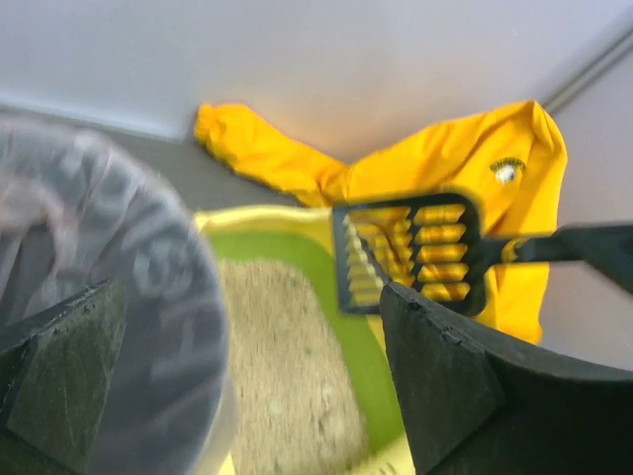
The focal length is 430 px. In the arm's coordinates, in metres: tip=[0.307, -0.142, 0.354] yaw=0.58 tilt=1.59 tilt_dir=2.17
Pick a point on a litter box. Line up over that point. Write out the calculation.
Litter box: pixel (281, 233)
Going straight down, the gripper lands at: (168, 393)
Gap right in the picture ≈ 0.138 m
Gap up in the picture ≈ 0.265 m
Picture right, in the arm's axes = (cos(yaw), sin(yaw)) = (cos(0.58), sin(0.58)) = (0.836, 0.548)
Picture up, in the arm's axes = (-sin(yaw), cos(yaw)) = (-0.548, 0.836)
Move = gap right × picture right + gap up × picture up = 0.138 × (0.836, 0.548) + 0.265 × (-0.548, 0.836) = (-0.030, 0.297) m
Target = tip + move = (0.307, -0.142) + (-0.030, 0.297) = (0.277, 0.155) m
Length of the move = √((-0.030)² + 0.297²) = 0.299 m
Lined up already (within 0.02 m)? 0.299 ≥ 0.02, so no
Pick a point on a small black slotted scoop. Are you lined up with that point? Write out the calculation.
Small black slotted scoop: pixel (408, 239)
Going straight down, the gripper lands at: (168, 393)
Gap right in the picture ≈ 0.165 m
Gap up in the picture ≈ 0.141 m
Picture right, in the arm's axes = (cos(yaw), sin(yaw)) = (cos(0.58), sin(0.58)) = (0.836, 0.548)
Picture up, in the arm's axes = (-sin(yaw), cos(yaw)) = (-0.548, 0.836)
Move = gap right × picture right + gap up × picture up = 0.165 × (0.836, 0.548) + 0.141 × (-0.548, 0.836) = (0.061, 0.208) m
Target = tip + move = (0.307, -0.142) + (0.061, 0.208) = (0.368, 0.066) m
Length of the move = √(0.061² + 0.208²) = 0.217 m
Lined up (within 0.02 m)? 0.217 ≥ 0.02, so no
